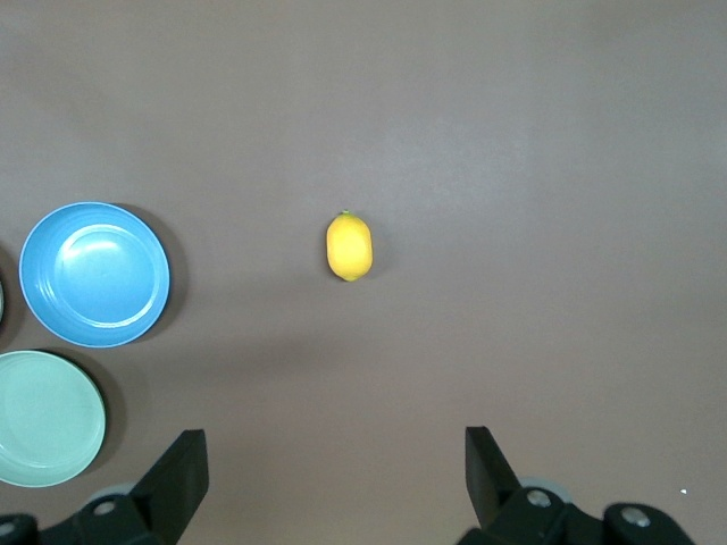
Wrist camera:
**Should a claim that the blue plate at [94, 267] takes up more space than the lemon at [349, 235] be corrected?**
No

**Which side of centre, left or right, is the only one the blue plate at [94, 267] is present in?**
Left

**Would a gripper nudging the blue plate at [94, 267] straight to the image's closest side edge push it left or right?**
Left

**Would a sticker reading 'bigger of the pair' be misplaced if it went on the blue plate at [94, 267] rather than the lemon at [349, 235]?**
No

